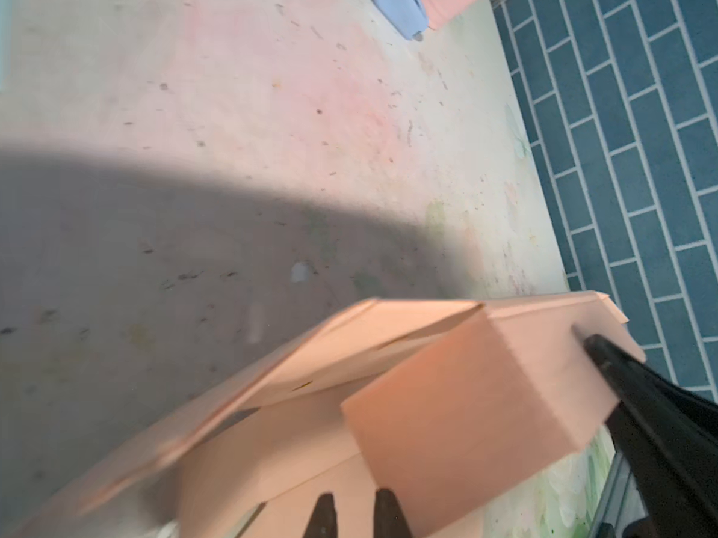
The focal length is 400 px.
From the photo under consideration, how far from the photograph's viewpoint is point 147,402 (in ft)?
0.47

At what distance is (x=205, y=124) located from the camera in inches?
7.61

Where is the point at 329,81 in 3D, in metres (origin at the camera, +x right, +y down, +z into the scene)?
(-0.021, -0.120, 0.279)

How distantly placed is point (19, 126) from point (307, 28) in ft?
0.63

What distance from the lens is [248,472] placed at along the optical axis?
16.1 centimetres

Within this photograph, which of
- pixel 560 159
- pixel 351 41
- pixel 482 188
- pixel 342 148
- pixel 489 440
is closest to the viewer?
pixel 489 440

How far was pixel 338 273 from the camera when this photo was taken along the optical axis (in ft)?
0.78

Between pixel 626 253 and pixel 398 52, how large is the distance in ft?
1.63

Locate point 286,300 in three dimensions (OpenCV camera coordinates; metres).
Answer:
(-0.037, 0.016, 0.205)

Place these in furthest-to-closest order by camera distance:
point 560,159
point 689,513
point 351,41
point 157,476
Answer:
1. point 560,159
2. point 351,41
3. point 157,476
4. point 689,513

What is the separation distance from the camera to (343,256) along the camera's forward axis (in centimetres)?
24.6

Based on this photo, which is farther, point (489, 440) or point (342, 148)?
point (342, 148)

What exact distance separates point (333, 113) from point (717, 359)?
64.8cm

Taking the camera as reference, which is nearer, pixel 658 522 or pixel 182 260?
pixel 658 522

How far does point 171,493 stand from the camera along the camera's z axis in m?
0.14

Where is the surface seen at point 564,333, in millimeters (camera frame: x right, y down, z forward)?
(69, 21, 136)

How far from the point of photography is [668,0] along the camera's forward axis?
589mm

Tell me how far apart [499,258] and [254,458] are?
34.4cm

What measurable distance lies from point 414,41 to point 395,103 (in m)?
0.10

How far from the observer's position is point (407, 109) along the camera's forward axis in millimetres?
357

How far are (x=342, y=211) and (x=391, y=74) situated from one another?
6.30 inches

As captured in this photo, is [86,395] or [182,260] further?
[182,260]

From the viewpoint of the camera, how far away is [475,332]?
10.6cm
